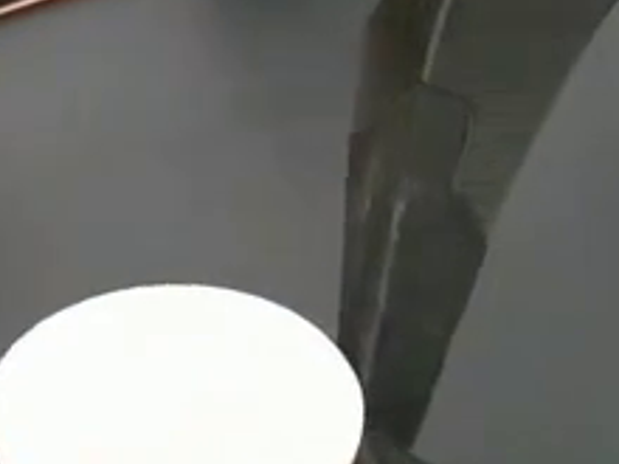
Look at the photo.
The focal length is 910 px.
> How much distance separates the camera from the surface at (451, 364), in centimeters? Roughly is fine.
The surface at (451, 364) sits about 32 centimeters away.
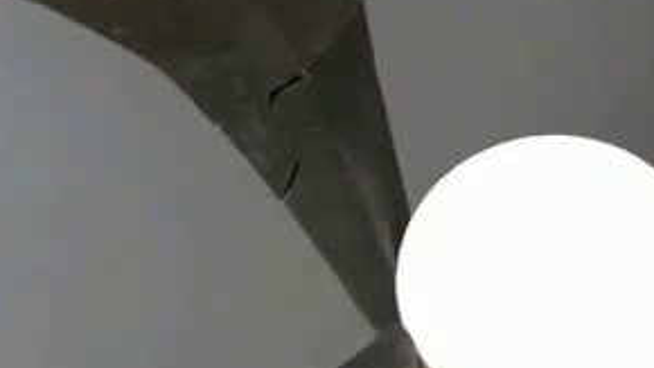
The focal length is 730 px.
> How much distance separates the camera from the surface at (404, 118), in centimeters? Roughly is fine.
The surface at (404, 118) sits about 25 centimeters away.
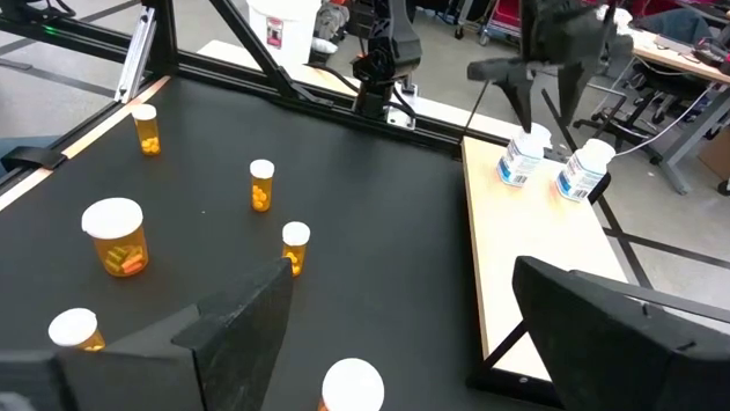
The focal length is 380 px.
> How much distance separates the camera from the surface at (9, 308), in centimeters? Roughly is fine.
The surface at (9, 308) sits about 32 centimeters away.
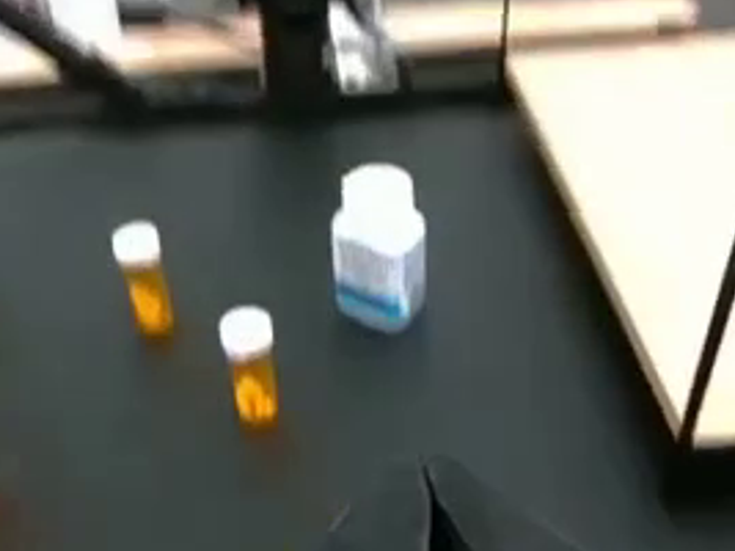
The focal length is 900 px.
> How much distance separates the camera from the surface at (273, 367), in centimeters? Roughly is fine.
The surface at (273, 367) sits about 51 centimeters away.
